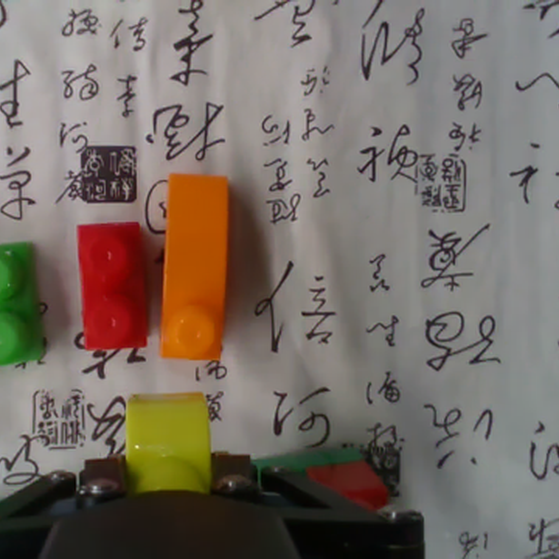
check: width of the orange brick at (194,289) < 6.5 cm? Yep.
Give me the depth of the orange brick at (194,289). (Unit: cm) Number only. 34.1
